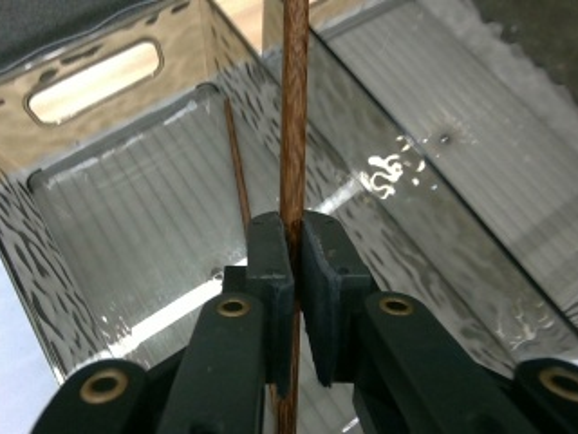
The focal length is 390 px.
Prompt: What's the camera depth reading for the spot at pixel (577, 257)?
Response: 26.2 cm

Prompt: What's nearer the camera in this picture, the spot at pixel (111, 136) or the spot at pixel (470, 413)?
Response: the spot at pixel (470, 413)

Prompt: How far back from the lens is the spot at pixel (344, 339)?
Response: 7.5 cm

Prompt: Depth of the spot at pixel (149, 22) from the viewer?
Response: 22.2 cm

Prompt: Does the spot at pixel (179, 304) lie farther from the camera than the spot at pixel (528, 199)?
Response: no

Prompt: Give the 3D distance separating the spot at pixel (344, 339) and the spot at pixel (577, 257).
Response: 25.3 cm

